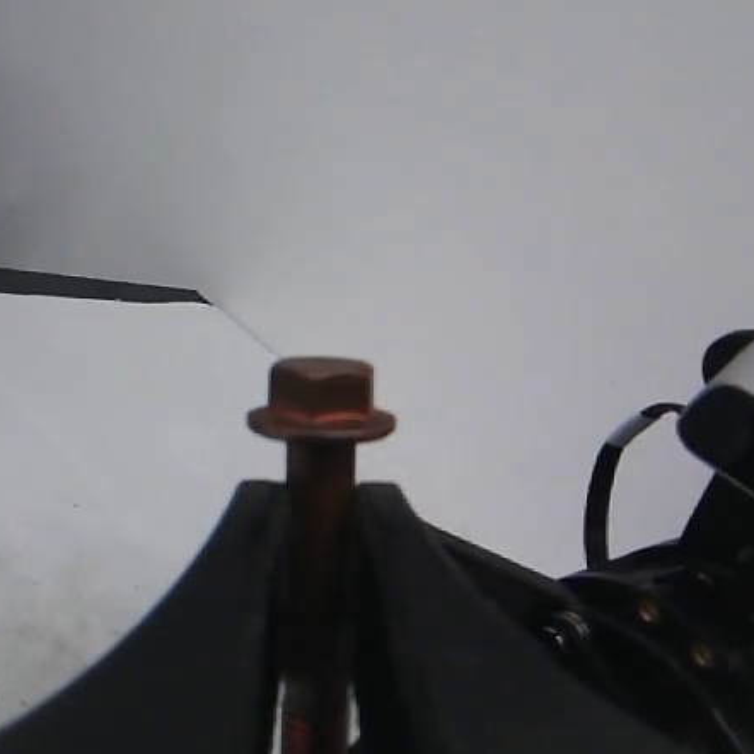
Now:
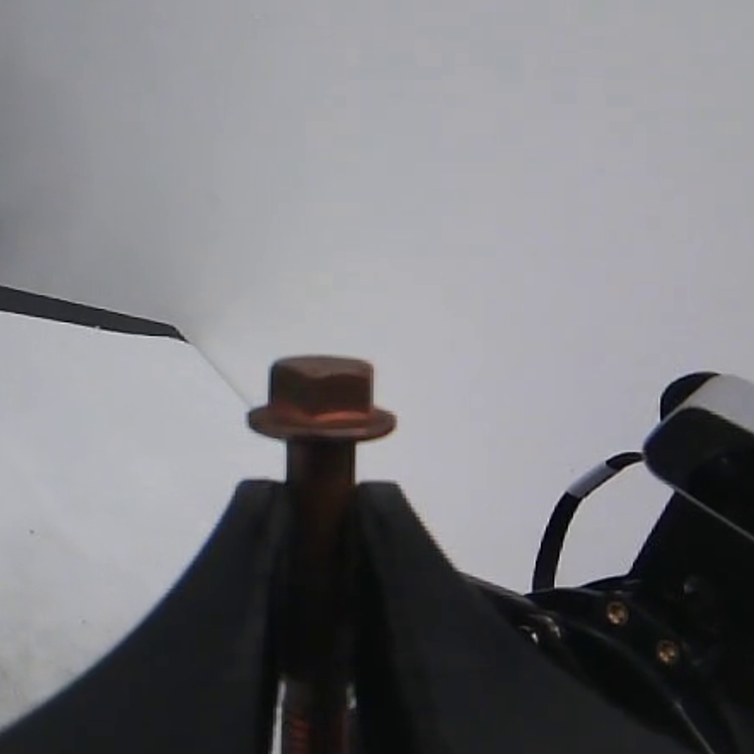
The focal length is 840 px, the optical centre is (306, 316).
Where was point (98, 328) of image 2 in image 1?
[119, 300]
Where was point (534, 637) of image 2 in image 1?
moved
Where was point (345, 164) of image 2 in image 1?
[347, 104]
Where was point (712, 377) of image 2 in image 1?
moved
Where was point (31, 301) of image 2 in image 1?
[49, 280]
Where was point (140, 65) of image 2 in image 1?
[129, 29]
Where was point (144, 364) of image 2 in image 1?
[169, 330]
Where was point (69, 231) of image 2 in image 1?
[80, 207]
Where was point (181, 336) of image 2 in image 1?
[204, 300]
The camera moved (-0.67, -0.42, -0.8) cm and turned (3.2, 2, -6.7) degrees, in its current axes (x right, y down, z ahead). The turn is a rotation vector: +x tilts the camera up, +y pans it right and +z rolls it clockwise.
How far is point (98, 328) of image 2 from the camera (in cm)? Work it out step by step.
In image 1: (119, 300)
Lens distortion: small
Without the rotation = (119, 300) rotated by (-3.2, -2, 6.7) degrees = (89, 323)
Disparity in x = 89 - 98 = -9 px, too small to triangulate
Depth by eye ≈ 77.5 cm
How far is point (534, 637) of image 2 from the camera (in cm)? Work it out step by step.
In image 1: it moved, so can't triangulate
Depth by eye ≈ 17.9 cm
